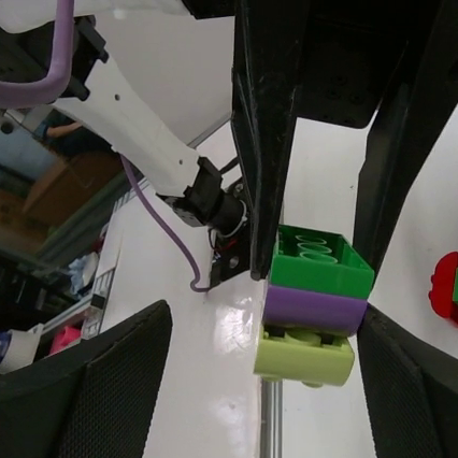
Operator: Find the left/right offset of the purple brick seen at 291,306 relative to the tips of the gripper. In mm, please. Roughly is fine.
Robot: Right 10 millimetres
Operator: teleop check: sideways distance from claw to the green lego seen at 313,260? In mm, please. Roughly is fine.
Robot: Right 16 millimetres
